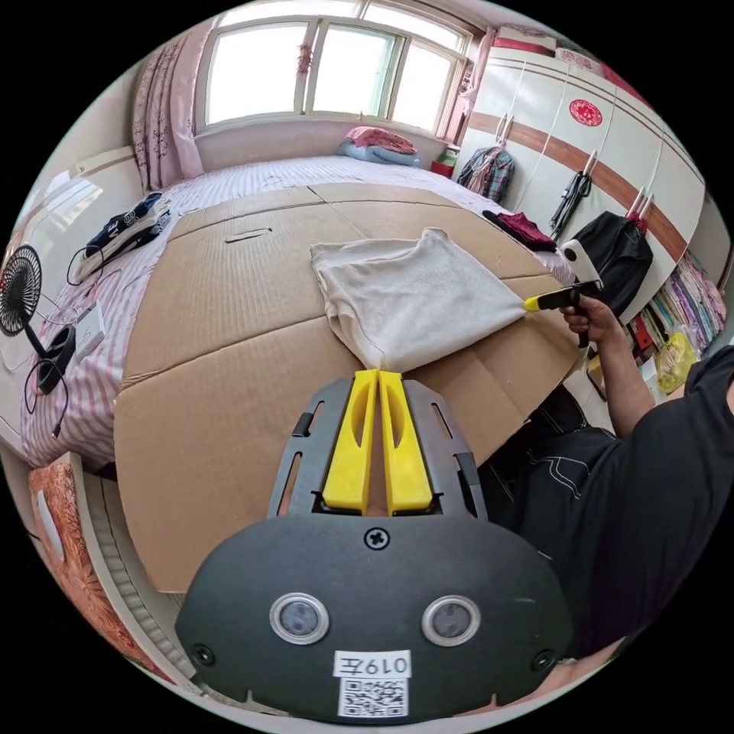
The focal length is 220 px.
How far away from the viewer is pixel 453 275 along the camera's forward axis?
1.442 feet

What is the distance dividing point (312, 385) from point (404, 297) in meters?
0.227

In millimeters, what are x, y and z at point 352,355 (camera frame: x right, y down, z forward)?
(-25, -26, 319)

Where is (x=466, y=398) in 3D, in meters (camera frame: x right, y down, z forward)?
(0.151, 0.040, 0.313)

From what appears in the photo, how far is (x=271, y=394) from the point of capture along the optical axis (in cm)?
26.8

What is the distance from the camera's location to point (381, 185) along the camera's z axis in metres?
0.946

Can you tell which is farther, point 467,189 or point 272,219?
point 467,189

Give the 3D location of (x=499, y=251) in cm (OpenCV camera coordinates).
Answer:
(50.9, -47.2, 67.5)

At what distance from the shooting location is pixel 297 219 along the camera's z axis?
0.557 metres

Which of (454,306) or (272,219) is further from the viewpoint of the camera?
(272,219)

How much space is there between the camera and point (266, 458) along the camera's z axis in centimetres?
22.7

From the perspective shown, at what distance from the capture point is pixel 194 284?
36.2cm

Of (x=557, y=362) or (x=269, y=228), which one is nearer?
(x=557, y=362)

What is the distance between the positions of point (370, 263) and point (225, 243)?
42.9 cm

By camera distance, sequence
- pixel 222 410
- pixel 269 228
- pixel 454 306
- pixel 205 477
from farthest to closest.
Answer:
1. pixel 269 228
2. pixel 454 306
3. pixel 222 410
4. pixel 205 477

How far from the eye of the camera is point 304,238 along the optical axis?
48.9 centimetres

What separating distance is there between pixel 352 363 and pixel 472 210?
136.2 centimetres

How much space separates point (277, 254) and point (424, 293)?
348mm

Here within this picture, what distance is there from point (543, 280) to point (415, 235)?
54.9cm

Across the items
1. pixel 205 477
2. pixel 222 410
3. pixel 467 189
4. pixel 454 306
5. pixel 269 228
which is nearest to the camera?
pixel 205 477

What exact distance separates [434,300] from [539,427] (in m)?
0.367

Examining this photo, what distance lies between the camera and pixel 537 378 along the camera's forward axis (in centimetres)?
36.8

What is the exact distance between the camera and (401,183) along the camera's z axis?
1.147 meters
